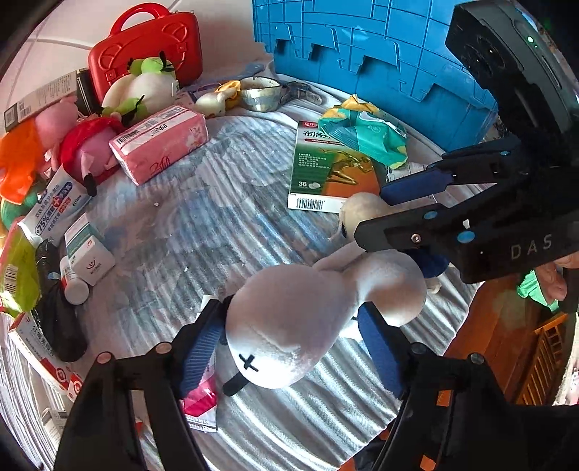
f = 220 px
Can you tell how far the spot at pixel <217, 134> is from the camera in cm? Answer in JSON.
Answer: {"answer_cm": 27.0}
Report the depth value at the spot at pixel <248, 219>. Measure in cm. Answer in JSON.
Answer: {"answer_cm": 19.7}
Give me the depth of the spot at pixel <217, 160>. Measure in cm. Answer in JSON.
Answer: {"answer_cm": 24.3}
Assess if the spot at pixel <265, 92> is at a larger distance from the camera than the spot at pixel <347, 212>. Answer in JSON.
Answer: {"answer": true}
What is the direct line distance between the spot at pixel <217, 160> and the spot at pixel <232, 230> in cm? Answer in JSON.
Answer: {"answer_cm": 11.0}
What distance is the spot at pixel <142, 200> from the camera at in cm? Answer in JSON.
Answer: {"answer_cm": 20.8}
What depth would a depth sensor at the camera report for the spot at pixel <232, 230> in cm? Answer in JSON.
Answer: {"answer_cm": 18.9}
